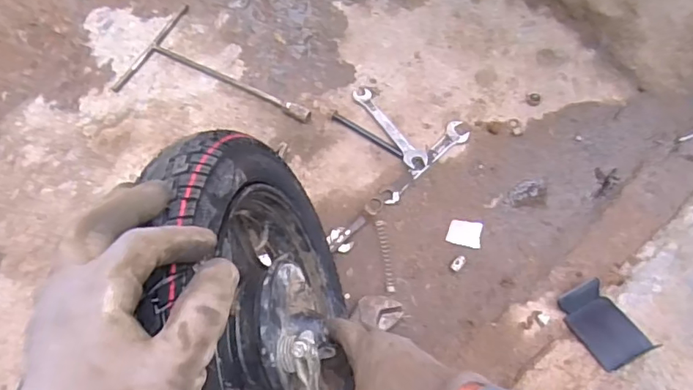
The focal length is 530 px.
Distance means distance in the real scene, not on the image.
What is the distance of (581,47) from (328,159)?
412 millimetres

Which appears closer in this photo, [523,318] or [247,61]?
[523,318]

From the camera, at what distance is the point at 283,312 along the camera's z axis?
17.22 inches

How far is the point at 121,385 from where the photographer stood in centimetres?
23.6

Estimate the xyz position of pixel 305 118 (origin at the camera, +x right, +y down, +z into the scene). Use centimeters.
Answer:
(-5.8, -10.9, 75.0)

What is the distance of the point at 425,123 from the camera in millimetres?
754

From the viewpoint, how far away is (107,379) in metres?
0.235

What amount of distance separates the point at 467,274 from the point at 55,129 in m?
0.620

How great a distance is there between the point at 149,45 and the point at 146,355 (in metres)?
0.683

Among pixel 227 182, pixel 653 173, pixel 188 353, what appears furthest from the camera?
pixel 653 173

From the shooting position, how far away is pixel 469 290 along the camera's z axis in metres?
0.670

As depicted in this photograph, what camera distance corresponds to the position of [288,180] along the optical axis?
21.00 inches

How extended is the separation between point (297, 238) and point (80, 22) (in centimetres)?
56.6

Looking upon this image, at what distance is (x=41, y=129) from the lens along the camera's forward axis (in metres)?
0.772

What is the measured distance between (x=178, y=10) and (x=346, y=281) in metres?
0.507

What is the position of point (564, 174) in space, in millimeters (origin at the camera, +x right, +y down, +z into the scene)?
(296, -28, 717)

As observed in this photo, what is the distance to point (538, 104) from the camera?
29.86 inches

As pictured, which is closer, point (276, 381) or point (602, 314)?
point (276, 381)

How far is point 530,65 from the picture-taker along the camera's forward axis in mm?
783

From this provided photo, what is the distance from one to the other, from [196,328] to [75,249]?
0.262ft

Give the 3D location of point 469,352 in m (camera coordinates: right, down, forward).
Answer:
(0.148, 0.188, 0.632)

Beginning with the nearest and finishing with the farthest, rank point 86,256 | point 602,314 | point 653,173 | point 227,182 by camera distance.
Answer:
point 86,256, point 227,182, point 602,314, point 653,173
